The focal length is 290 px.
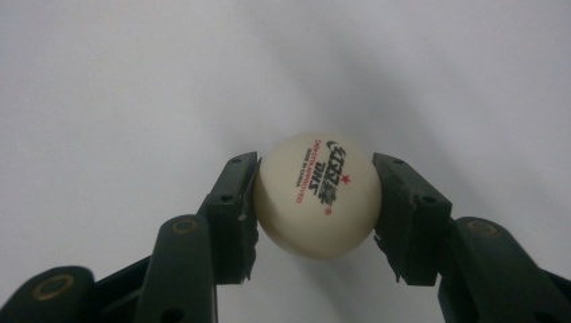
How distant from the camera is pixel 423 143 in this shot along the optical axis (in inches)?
5.93

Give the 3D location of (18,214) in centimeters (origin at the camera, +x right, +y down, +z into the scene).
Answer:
(-13.3, 2.7, 14.5)

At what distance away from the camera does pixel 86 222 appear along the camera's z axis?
0.145m

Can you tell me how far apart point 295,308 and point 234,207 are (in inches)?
3.77

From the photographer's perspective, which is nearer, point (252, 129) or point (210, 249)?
point (210, 249)

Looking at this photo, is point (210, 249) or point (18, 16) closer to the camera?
point (210, 249)

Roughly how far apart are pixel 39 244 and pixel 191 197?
0.079m

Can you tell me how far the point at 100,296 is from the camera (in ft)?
0.202

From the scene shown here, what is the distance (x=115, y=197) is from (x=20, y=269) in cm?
5.8

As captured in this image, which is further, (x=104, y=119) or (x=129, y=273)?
(x=104, y=119)

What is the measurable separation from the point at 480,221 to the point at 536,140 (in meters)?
0.118

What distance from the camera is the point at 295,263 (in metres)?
0.146

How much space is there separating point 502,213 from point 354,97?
0.097 meters

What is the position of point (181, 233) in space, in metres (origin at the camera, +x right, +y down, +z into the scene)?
(-0.024, 0.017, 0.068)

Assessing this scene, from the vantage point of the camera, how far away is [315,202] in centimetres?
8.0

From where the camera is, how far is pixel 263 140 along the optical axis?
5.88 inches

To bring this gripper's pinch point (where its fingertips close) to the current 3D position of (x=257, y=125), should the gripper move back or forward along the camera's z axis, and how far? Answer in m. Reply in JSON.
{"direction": "forward", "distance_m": 0.037}

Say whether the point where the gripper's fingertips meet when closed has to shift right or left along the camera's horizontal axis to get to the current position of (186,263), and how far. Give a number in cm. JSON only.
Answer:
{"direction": "left", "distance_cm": 2.9}

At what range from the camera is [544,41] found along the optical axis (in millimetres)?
154

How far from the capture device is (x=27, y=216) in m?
0.145

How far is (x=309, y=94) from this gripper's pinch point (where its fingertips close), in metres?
0.056

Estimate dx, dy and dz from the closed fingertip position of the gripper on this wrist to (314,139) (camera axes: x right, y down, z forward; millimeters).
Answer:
(0, -13, -21)

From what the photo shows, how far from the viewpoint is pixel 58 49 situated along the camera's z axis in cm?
15.0

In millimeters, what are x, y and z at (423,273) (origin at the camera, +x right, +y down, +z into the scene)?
(36, 30, 77)

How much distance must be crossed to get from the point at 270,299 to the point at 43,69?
0.540ft
